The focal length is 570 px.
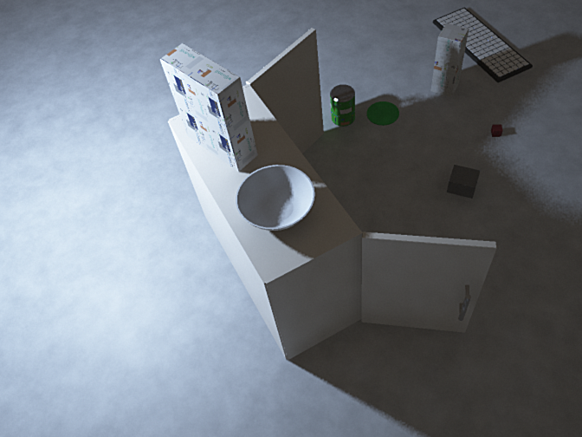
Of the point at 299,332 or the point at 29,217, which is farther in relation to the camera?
the point at 29,217

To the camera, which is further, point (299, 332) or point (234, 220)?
point (299, 332)

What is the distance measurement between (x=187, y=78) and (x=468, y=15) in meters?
1.292

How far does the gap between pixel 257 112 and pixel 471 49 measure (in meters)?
0.936

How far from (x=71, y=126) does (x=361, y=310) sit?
45.66 inches

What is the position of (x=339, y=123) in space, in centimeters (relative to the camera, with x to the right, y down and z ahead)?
(14.7, -29.0, 174.3)

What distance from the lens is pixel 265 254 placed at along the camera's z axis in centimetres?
107.1

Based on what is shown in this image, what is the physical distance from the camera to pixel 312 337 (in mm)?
1322

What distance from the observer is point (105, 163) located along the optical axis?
1.767m

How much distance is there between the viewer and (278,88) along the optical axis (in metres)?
1.438

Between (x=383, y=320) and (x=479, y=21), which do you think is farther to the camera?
(x=479, y=21)

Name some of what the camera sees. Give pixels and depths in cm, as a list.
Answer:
- box (462,181): 153.1 cm
- keyboard (486,46): 186.8 cm

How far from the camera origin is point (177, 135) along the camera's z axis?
1.269m

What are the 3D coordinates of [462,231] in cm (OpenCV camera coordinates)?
(45.2, 3.3, 150.1)

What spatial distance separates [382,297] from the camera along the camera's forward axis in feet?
4.131

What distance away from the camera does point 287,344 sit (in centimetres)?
128.0

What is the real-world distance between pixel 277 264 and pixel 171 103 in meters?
1.027

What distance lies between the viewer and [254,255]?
107.2 cm
